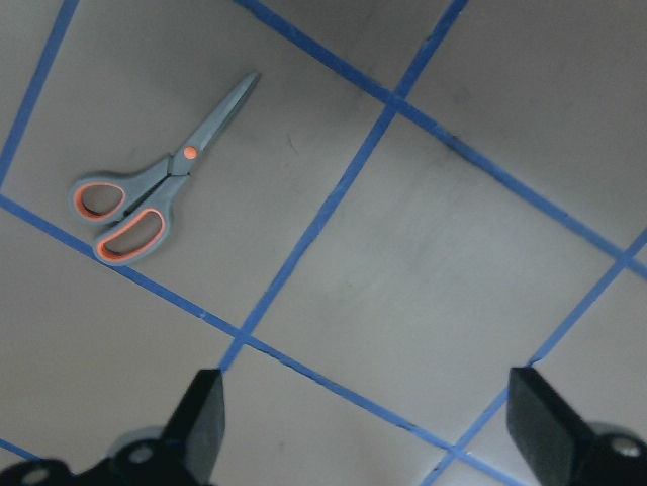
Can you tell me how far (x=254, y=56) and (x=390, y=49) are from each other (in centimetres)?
10.0

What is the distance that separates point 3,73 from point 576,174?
1.467 feet

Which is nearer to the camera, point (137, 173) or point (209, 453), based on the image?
point (209, 453)

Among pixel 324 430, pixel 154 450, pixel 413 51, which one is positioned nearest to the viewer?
pixel 154 450

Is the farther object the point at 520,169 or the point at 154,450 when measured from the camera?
the point at 520,169

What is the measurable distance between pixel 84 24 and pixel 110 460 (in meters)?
0.34

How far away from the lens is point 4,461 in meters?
0.45

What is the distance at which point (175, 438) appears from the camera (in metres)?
0.11

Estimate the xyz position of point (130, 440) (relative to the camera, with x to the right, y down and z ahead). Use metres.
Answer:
(-0.186, 0.188, 0.441)

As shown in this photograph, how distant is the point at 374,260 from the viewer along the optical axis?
38.7cm

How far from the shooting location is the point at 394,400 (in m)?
0.42

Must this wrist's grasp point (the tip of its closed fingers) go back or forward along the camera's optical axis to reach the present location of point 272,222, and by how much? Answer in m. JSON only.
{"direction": "forward", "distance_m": 0.219}

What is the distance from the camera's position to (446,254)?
0.39 metres

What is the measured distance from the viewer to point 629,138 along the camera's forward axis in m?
0.36

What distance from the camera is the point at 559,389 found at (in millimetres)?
419

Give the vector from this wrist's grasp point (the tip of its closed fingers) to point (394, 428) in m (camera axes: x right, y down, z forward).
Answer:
(0.050, 0.114, 0.272)

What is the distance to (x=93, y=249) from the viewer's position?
38.3 cm

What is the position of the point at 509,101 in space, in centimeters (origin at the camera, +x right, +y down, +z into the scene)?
(13.6, -10.5, 35.1)

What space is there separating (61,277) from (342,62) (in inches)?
11.49

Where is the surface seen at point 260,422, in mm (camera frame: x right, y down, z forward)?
(-62, 167, 432)

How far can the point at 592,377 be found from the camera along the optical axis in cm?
41.5

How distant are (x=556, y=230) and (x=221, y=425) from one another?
32.6 centimetres

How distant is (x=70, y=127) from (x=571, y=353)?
45.6 cm

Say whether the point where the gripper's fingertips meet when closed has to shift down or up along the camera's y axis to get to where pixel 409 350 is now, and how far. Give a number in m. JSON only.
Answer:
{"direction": "down", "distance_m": 0.037}

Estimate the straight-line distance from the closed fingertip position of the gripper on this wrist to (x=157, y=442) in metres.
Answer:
0.07

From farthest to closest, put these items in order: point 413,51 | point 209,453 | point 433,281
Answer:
point 433,281
point 413,51
point 209,453

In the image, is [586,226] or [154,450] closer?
[154,450]
